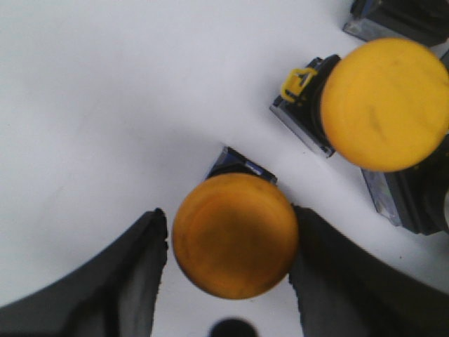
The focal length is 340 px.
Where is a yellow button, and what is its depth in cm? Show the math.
Pixel: (386, 95)
Endpoints: (384, 38), (384, 170)
Size in the image = 170 - 38 = 132 px
True size ~ 4.1 cm
Depth = focal length * true size / size in the image = 340 * 4.1 / 132 = 10.6 cm
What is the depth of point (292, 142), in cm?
18.1
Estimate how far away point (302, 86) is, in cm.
14.4
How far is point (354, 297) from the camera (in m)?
0.073
